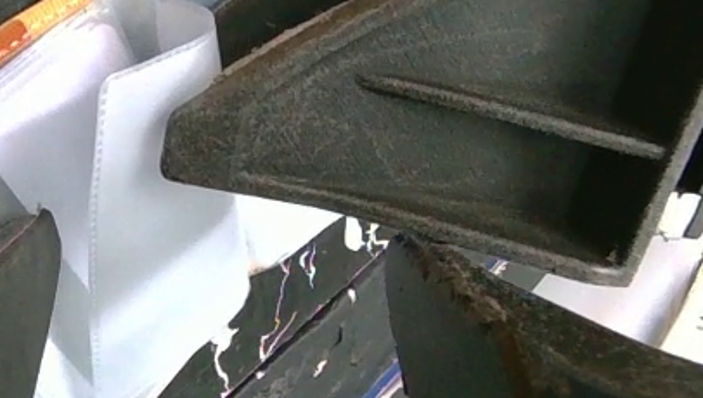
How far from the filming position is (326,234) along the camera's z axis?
0.821ft

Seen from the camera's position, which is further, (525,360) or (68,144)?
(68,144)

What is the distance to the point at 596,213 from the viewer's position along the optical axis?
0.137 m

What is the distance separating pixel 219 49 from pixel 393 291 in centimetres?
6.4

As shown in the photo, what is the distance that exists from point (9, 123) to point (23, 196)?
15mm

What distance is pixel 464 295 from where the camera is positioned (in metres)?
0.106

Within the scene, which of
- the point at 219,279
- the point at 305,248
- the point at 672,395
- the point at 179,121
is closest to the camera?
the point at 672,395

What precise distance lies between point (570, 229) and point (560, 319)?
1.65 inches

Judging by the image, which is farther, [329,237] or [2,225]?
[329,237]

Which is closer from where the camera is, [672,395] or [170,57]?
[672,395]

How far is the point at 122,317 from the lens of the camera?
0.503 ft

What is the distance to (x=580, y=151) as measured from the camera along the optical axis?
0.138 meters

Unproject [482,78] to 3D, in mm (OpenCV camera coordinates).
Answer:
(21, -20, 126)

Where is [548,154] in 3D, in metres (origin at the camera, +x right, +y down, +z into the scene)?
(0.033, -0.008, 0.136)

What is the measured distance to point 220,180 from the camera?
0.399 feet

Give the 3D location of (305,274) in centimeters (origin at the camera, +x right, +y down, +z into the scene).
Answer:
(-1.6, 2.4, 24.8)

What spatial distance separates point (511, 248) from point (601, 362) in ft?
0.156

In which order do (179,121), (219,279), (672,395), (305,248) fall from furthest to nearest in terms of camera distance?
1. (305,248)
2. (219,279)
3. (179,121)
4. (672,395)

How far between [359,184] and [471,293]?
0.102 feet

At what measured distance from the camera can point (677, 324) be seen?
834 millimetres

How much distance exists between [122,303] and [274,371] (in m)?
0.116

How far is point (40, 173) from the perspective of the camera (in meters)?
0.135

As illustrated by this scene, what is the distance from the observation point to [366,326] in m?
0.303
